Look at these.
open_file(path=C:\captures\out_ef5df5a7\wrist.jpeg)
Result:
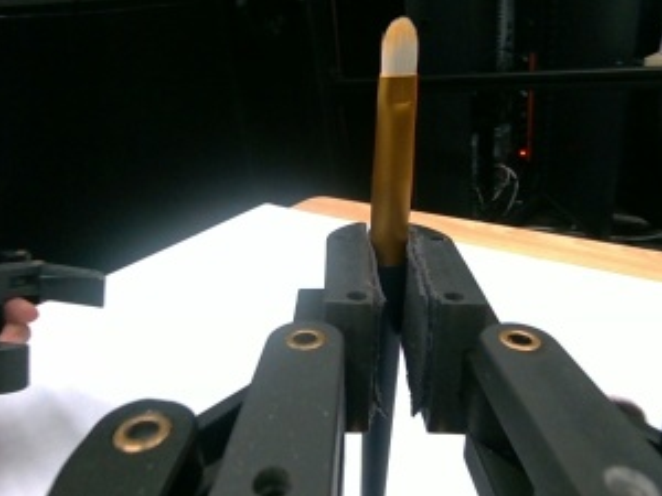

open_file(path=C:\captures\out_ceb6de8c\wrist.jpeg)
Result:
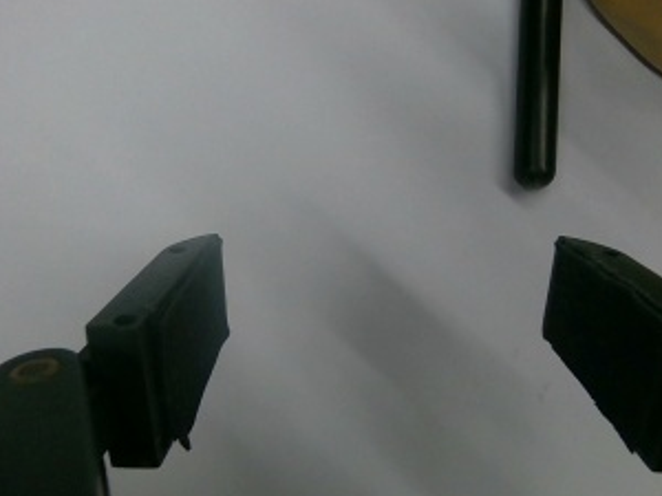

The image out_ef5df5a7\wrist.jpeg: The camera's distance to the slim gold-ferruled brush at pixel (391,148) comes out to 9 cm.
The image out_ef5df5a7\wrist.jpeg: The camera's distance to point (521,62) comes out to 190 cm.
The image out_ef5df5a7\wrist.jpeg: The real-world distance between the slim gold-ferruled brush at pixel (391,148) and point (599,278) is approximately 37 cm.
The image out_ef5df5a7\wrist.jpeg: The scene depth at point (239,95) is 146 cm.
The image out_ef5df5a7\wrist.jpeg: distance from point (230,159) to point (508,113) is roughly 118 cm
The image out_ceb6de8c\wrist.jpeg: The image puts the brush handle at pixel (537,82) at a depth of 14 cm.
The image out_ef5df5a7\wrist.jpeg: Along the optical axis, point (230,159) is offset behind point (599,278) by 108 cm.
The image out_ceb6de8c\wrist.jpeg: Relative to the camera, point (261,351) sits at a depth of 15 cm.
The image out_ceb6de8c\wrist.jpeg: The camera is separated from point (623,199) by 15 cm.
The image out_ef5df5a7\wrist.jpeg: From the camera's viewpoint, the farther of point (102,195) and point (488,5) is point (488,5).
